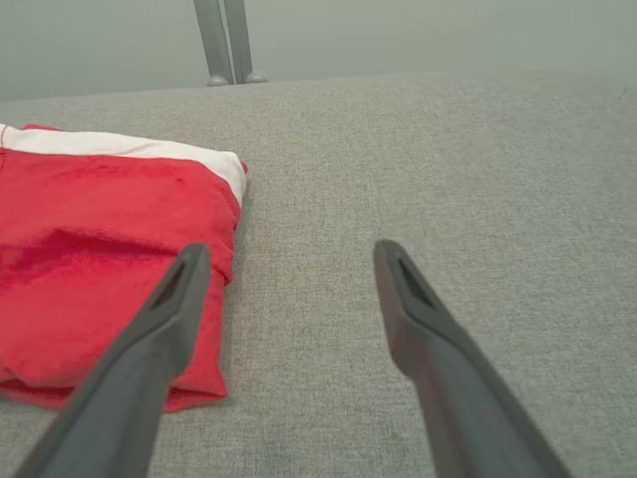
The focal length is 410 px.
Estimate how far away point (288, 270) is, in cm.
23.4
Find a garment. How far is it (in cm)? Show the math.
Location: (80, 206)
Opposite edges: (40, 404), (67, 132)
Span in pixels = sqrt((67 - 40)^2 + (404 - 132)^2) = 273 px
Real span: about 14.9 cm
Distance = focal length * real span / span in pixels = 410 * 14.9 / 273 = 22.4 cm
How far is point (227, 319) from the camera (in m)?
0.216
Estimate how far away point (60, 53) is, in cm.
68.6
